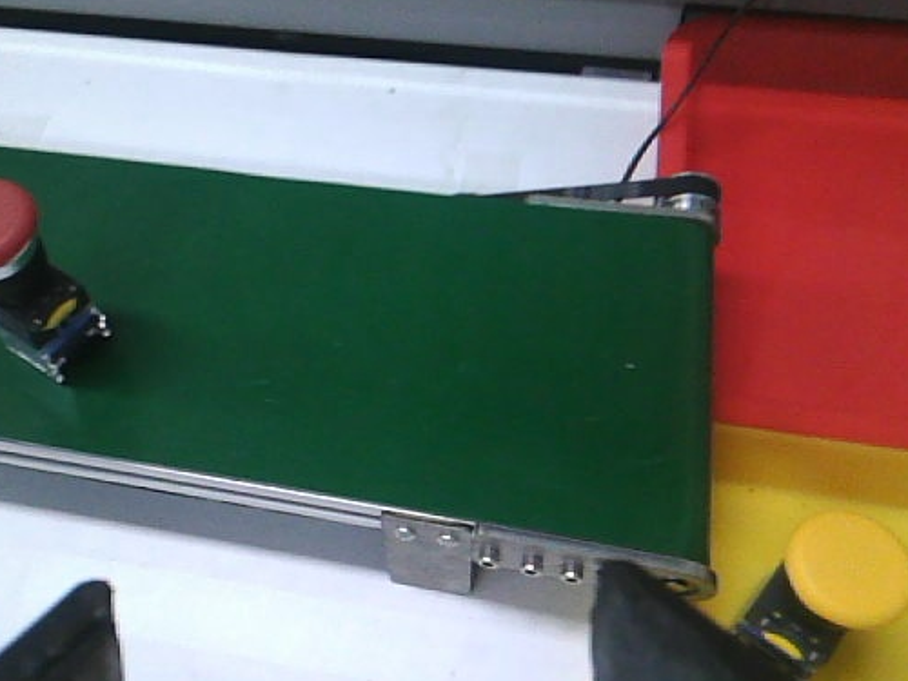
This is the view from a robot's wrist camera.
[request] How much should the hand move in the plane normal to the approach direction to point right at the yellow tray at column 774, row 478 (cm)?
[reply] right 17.3 centimeters, down 9.3 centimeters
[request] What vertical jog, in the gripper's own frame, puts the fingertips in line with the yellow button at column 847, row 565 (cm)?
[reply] down 7.9 centimeters
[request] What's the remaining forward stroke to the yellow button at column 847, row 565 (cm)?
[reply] 15.0 centimeters
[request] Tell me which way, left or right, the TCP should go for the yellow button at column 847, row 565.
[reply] right
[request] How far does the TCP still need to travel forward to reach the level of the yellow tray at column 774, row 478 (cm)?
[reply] 24.2 centimeters
